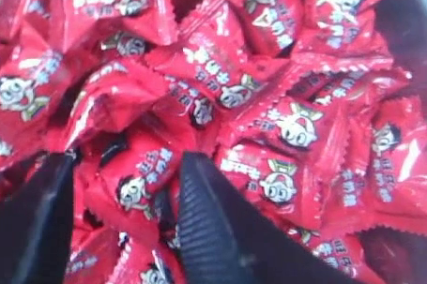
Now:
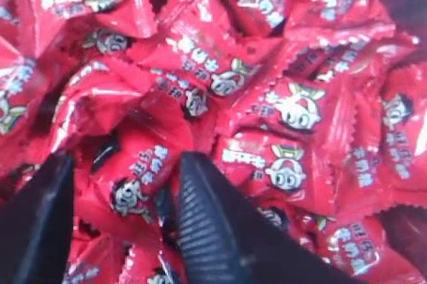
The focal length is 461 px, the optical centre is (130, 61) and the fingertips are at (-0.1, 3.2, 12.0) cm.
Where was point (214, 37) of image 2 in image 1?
[228, 52]
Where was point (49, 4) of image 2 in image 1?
[80, 3]
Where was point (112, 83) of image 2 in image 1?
[129, 84]
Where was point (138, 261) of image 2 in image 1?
[134, 255]
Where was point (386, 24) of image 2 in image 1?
[385, 57]
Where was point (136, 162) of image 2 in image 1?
[143, 162]
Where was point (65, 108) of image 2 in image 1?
[84, 103]
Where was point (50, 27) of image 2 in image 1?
[79, 25]
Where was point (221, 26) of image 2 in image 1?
[236, 42]
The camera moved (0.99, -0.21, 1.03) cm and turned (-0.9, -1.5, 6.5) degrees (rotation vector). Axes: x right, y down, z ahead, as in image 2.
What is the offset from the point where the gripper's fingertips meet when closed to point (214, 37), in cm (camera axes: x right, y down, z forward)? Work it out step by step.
Same point in image 1: (228, 52)
Lens distortion: small
Without the rotation = (228, 52) rotated by (0.9, 1.5, -6.5) degrees = (239, 33)
Parallax in x = 239 − 214 = 25 px
Pixels from centre = 239 − 130 = 109 px
Depth = (focal length × move right − pixels from centre × move ahead) ÷ parallax = (461 × 0.99 − 109 × 1.03) ÷ 25 = (456.39 − 112.27) ÷ 25 = 344.12 ÷ 25 = 13.8 cm
Right of the camera = (x − centre x) × depth ÷ focal length = (214 − 130) × 13.8 ÷ 461 = 2.5 cm
Down from the camera = (y − centre y) × depth ÷ focal length = (37 − 61) × 13.8 ÷ 461 = -0.7 cm
Offset = (right, down, depth) − fingertips = (2.5, -0.7, 13.8) − (-0.1, 3.2, 12.0) = (2.6, -3.9, 1.8) cm
Is that point where the fingertips would close? no
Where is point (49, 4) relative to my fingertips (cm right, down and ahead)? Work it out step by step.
Same point in image 1: (80, 3)
Lens distortion: small
Without the rotation = (80, 3) rotated by (0.9, 1.5, -6.5) degrees = (85, 1)
Parallax in x = 85 − 49 = 36 px
Pixels from centre = 85 − 130 = -45 px
Depth = (focal length × move right − pixels from centre × move ahead) ÷ parallax = (461 × 0.99 − (-45) × 1.03) ÷ 36 = (456.39 − (-46.35)) ÷ 36 = 502.74 ÷ 36 = 14.0 cm
Right of the camera = (x − centre x) × depth ÷ focal length = (49 − 130) × 14.0 ÷ 461 = -2.5 cm
Down from the camera = (y − centre y) × depth ÷ focal length = (4 − 61) × 14.0 ÷ 461 = -1.7 cm
Offset = (right, down, depth) − fingertips = (-2.5, -1.7, 14.0) − (-0.1, 3.2, 12.0) = (-2.4, -4.9, 2.0) cm
Is that point where the fingertips would close? no
